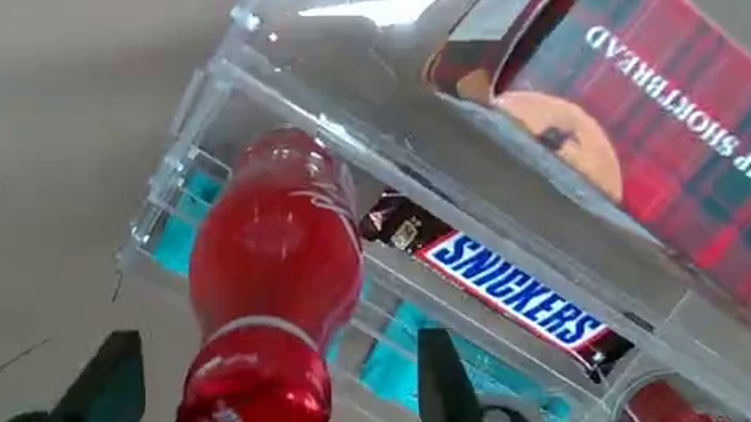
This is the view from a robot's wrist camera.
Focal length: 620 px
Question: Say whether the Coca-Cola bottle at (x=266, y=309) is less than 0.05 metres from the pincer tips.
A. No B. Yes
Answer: B

